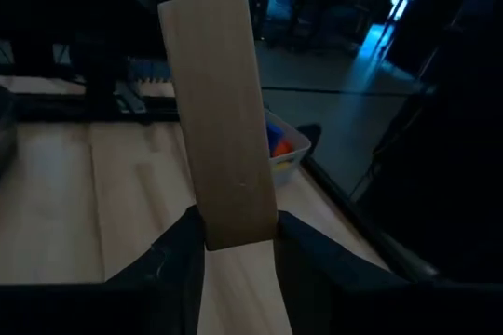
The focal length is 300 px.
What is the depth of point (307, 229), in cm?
8.7
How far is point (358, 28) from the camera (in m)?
4.68
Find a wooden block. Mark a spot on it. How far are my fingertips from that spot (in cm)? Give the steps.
Where the fingertips would meet: at (241, 220), depth ≈ 10.9 cm
Wooden block: at (206, 26), depth ≈ 9.1 cm
Ahead = object depth - fingertip depth = 9.1 - 10.9 = -1.8 cm
Right of the fingertips ≈ -1.2 cm
Down from the fingertips ≈ -6.2 cm
Straight-line distance = sqrt(ahead^2 + right^2 + down^2) = sqrt((-1.8)^2 + (-1.2)^2 + (-6.2)^2) = 6.6 cm
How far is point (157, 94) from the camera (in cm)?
69.9
